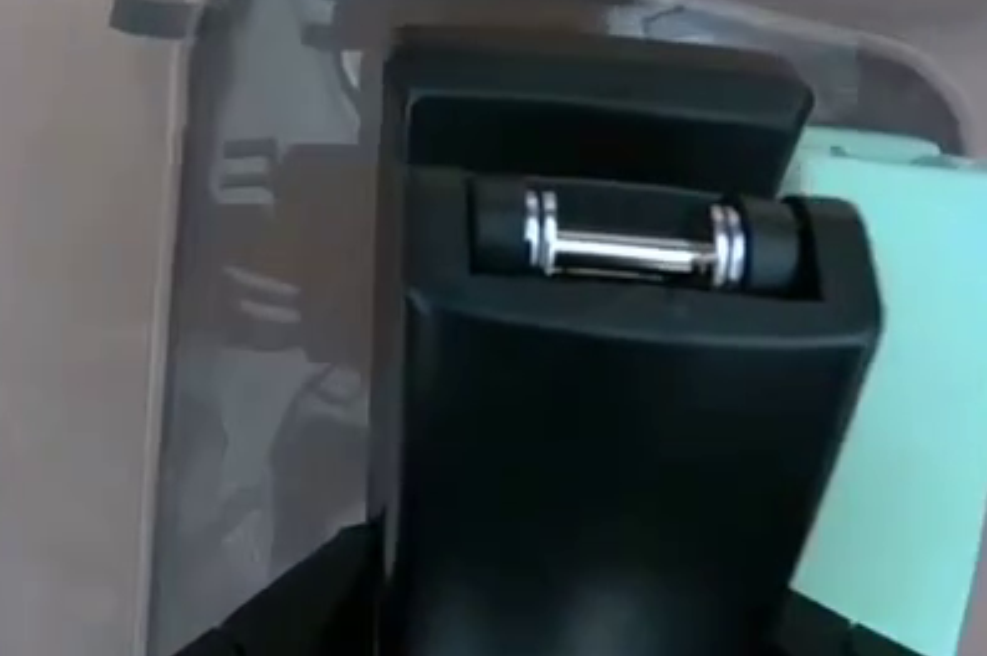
[INFO] the black stapler @ (622,391) vert. offset from the gripper axis, wrist cam: Up by 38 mm
[INFO] the black stapler @ (622,391) lateral offset from the jaws: Right by 3 mm
[INFO] range to the black stapler @ (622,391): 55 mm
